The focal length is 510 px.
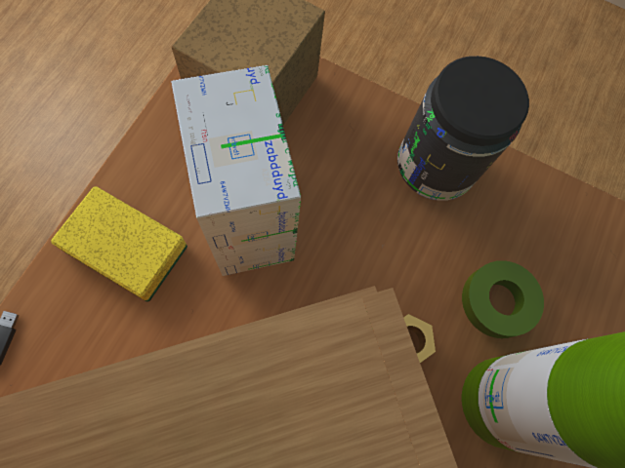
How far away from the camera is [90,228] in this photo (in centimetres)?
44.6

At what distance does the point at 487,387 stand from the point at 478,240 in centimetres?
15.1

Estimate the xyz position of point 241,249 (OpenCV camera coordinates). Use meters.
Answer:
(-0.055, 0.012, 0.402)

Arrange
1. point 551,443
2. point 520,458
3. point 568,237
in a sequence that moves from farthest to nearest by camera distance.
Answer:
point 568,237 → point 520,458 → point 551,443

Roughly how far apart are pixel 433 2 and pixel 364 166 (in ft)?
4.27

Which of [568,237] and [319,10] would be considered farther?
[568,237]

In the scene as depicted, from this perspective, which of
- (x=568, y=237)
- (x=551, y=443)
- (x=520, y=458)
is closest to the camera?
(x=551, y=443)

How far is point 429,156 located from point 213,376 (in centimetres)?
28.0

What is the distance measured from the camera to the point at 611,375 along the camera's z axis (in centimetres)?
26.0

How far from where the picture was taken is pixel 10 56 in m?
1.44

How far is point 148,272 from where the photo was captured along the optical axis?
437 millimetres

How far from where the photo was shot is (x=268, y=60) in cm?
42.8

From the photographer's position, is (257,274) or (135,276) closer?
(135,276)

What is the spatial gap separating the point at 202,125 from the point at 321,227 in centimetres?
18.2

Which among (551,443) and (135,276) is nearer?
(551,443)

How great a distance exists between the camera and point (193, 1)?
153.6 cm

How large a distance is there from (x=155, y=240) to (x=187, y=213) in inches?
1.93

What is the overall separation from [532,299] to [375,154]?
7.89 inches

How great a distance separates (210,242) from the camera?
36.9cm

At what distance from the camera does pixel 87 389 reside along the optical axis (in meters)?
0.23

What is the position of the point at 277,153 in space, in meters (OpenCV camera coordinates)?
(-0.023, -0.053, 0.336)

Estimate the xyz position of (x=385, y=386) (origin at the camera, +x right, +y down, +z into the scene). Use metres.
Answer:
(0.034, 0.072, 0.241)

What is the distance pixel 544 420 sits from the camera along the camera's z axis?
1.016ft
